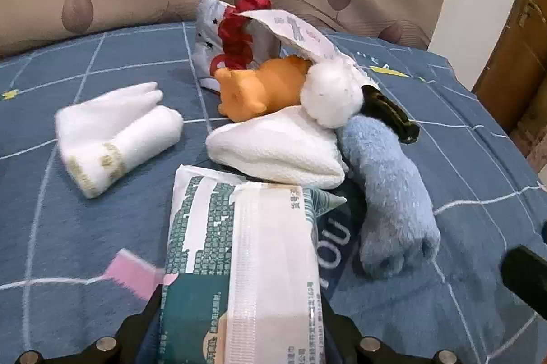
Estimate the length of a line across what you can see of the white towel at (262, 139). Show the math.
Real size ≈ 7.7 cm
Endpoints: (211, 132), (339, 151)
Size in the image = √((339 - 211)² + (151 - 132)²) = 129 px
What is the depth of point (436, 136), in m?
0.26
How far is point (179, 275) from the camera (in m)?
0.10
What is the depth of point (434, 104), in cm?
30.9
